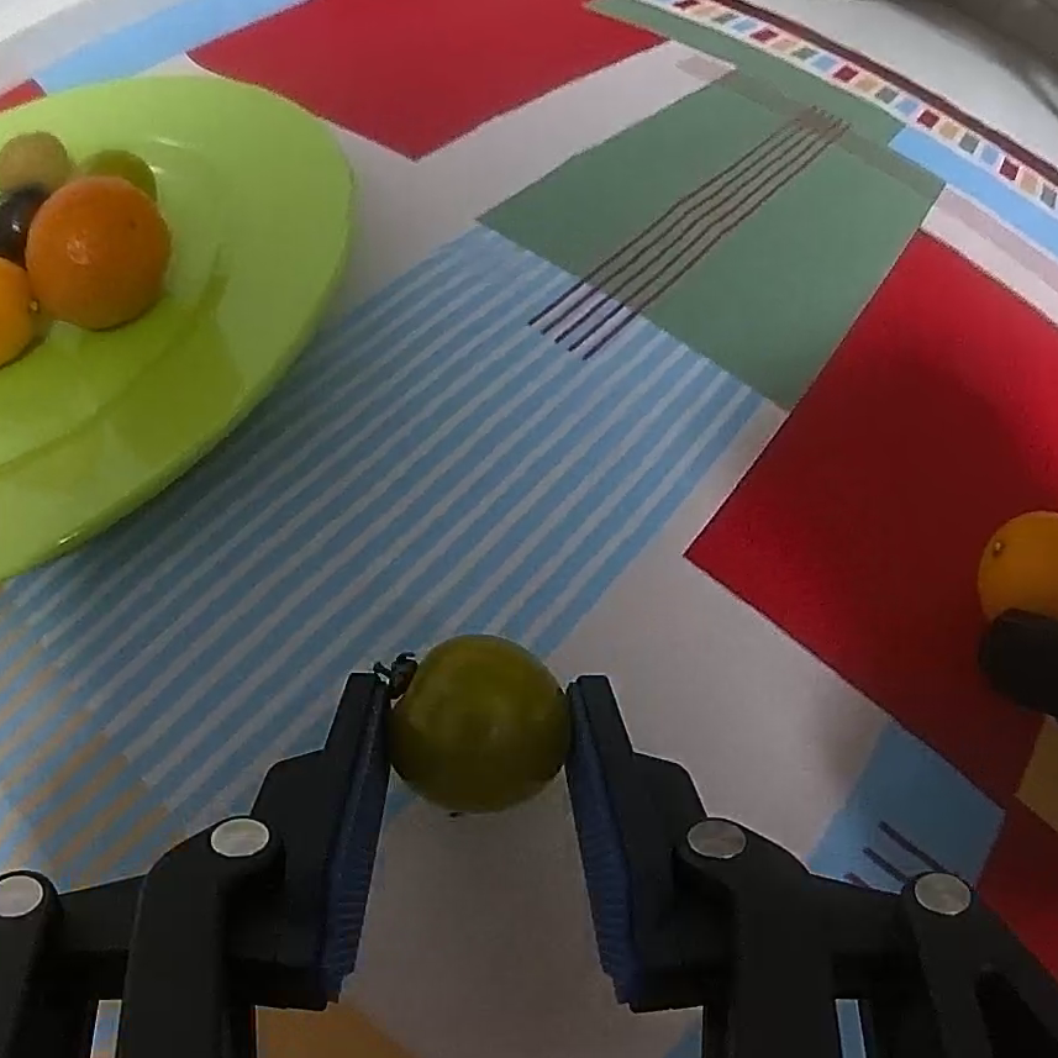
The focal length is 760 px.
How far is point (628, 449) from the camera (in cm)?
17.7
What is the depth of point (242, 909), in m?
0.068
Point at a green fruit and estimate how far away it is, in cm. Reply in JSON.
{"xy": [482, 716], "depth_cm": 10.3}
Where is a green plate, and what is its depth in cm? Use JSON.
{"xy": [1, 472], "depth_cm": 15.8}
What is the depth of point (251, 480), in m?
0.168
